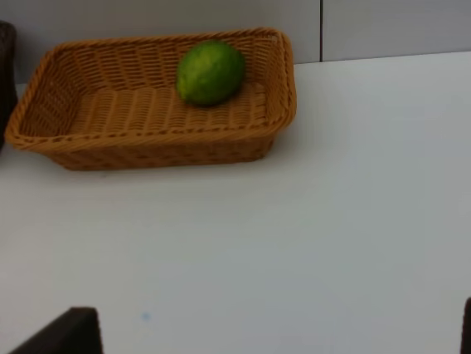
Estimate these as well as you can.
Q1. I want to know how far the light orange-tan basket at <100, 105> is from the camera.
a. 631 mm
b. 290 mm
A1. a. 631 mm

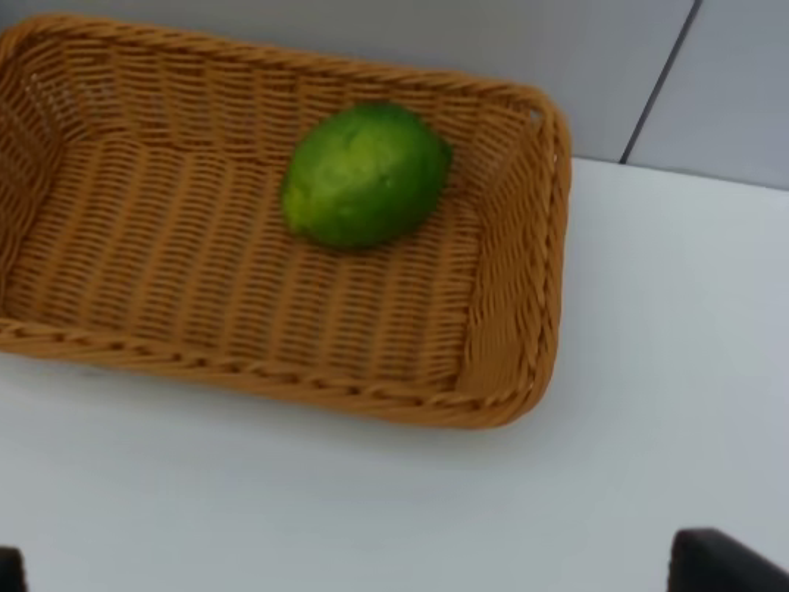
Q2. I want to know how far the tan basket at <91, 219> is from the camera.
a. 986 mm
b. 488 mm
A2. b. 488 mm

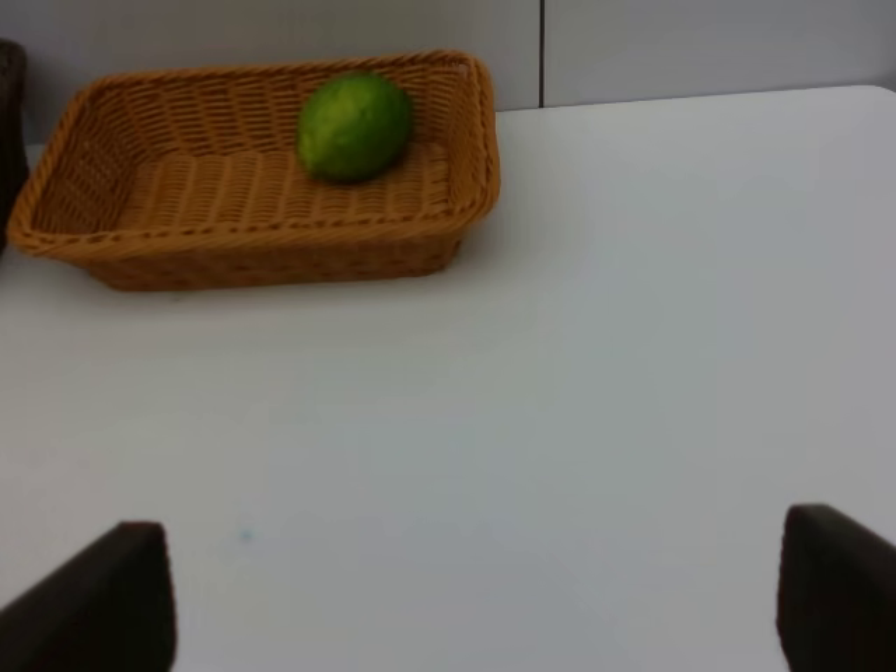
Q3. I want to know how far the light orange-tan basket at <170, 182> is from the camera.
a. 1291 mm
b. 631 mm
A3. b. 631 mm

